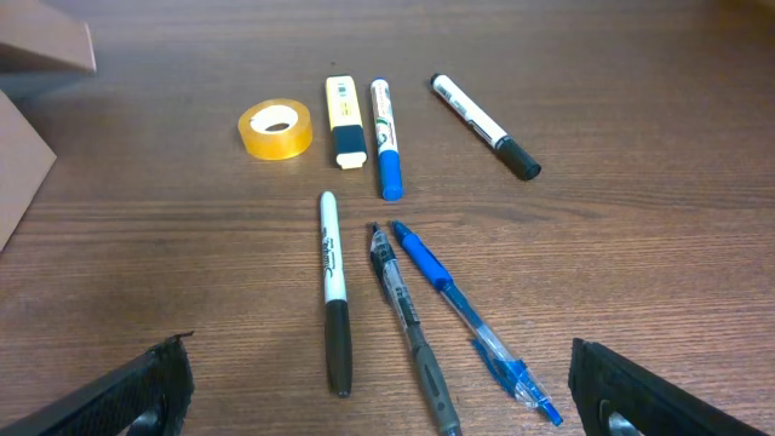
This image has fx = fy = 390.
Q1. Please compute the straight-line distance between the grey marker seen at (x=383, y=256) and the blue pen seen at (x=506, y=367). Use inches. Number only.
A1. 3.6

Q2. I'd like to know the width of the roll seen at (x=275, y=122). Use inches. Number only.
A2. 2.2

Q3. How far away from the viewer does the yellow highlighter seen at (x=340, y=85) sit, in inches? Number only.
A3. 13.5

Q4. Say the depth of the roll seen at (x=275, y=122). Use inches. Number only.
A4. 12.1

Q5. Quick one: the grey marker seen at (x=383, y=256) or the blue pen seen at (x=506, y=367), which is farther out from the camera?
A5. grey marker

